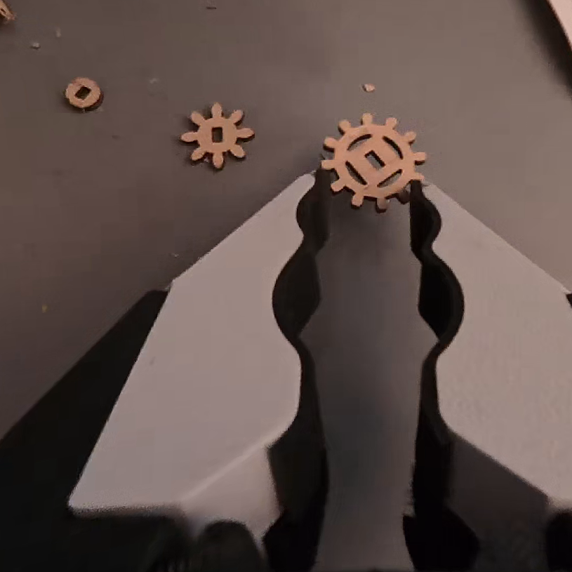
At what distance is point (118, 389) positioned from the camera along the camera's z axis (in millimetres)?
84

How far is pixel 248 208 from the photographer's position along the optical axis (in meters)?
0.174

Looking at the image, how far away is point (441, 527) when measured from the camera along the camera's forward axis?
15.1cm

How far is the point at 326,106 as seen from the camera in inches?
6.99

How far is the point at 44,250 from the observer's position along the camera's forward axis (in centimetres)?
17.7

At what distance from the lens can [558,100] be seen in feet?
0.560
